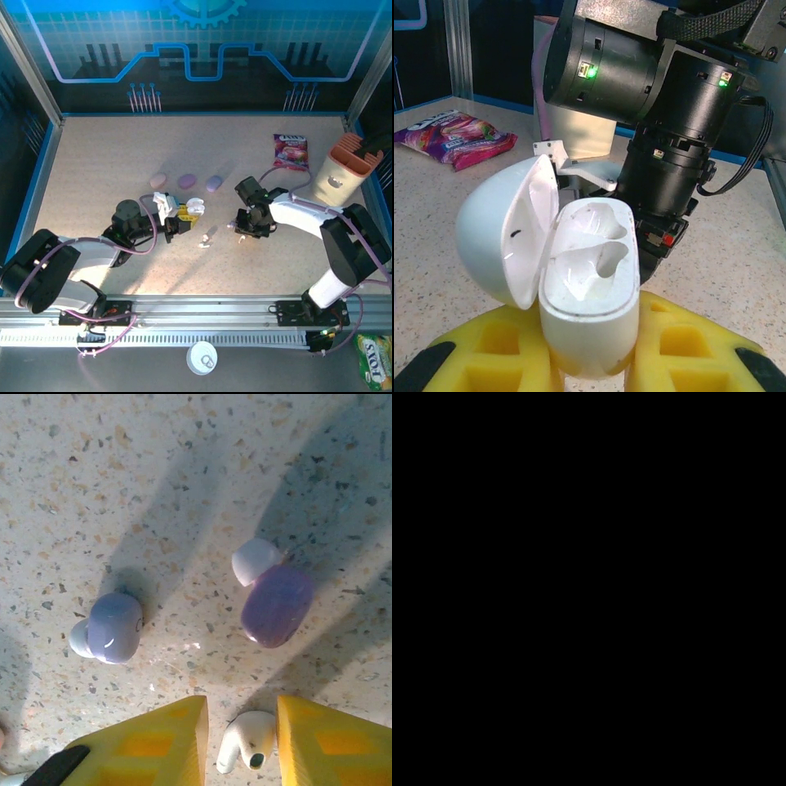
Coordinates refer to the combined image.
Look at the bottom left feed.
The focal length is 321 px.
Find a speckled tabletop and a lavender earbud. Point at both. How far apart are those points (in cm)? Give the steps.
Speckled tabletop: at (383, 475), depth ≈ 7.2 cm
Lavender earbud: at (112, 629), depth ≈ 8.8 cm
Offset in the image plane ≈ 7.7 cm
Depth offset = 8.8 − 7.2 = 1.6 cm
Straight-line distance = √(offset in the image plane² + depth offset²) = √(7.7² + 1.6²) = 7.9 cm
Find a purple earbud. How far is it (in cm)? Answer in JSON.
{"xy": [276, 604], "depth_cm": 7.5}
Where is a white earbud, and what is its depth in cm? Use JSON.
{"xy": [248, 742], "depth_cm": 9.5}
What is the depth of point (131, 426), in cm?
8.0
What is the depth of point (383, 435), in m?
0.069
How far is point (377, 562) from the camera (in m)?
0.079
